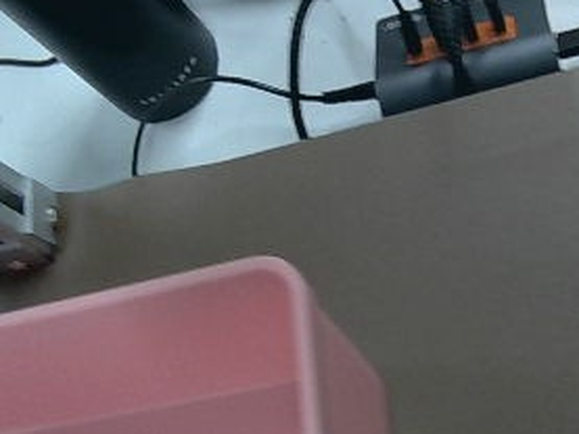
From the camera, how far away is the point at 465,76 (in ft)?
1.401

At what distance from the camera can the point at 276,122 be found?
553 millimetres

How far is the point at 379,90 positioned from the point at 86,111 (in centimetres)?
20.7

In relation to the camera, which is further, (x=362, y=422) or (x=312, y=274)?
(x=312, y=274)

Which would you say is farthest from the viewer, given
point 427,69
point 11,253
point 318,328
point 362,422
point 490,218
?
point 427,69

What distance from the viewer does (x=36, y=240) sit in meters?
0.427

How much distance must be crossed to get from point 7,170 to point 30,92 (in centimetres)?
23.3

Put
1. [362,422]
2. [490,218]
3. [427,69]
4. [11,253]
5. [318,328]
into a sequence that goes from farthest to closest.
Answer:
[427,69] → [11,253] → [490,218] → [362,422] → [318,328]

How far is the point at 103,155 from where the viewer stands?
59.7 cm

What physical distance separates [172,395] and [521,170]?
0.163 meters

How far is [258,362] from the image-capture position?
35.4 centimetres

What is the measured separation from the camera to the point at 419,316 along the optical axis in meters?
0.367

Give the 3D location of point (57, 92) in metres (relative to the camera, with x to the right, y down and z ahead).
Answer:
(-0.144, -0.078, 0.632)

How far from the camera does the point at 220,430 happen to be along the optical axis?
0.380m

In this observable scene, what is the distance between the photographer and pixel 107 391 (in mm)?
373

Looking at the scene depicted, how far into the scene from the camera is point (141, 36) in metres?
0.525

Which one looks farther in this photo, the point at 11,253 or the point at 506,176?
the point at 11,253

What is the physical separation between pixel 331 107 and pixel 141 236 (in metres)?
0.159

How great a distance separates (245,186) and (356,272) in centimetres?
6.7

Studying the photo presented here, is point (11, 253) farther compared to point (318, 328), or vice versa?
point (11, 253)

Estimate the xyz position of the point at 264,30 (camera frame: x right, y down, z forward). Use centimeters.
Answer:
(-1.4, -11.1, 58.2)

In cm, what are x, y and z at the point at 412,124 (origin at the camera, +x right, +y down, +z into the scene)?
(5.1, -3.9, 39.9)

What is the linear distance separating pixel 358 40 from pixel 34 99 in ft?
0.714
